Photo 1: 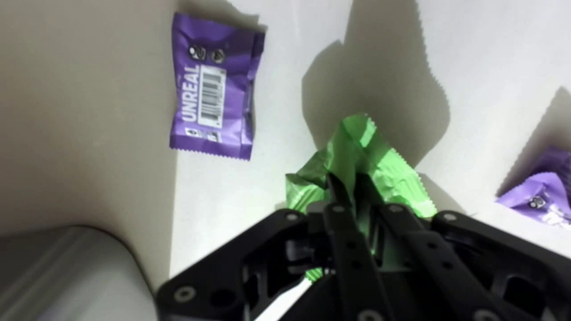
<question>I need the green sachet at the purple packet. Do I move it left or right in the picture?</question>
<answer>Left</answer>
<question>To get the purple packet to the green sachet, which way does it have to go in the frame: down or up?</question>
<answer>Down</answer>
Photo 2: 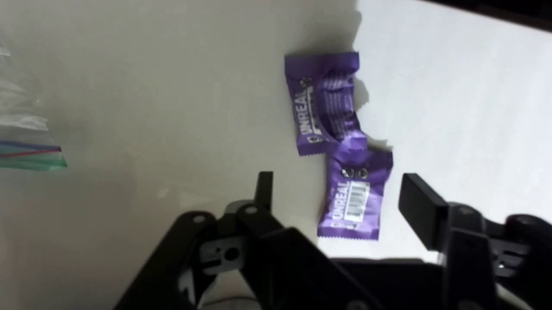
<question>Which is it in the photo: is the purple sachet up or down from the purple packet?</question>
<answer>Up</answer>
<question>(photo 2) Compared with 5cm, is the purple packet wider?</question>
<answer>No</answer>
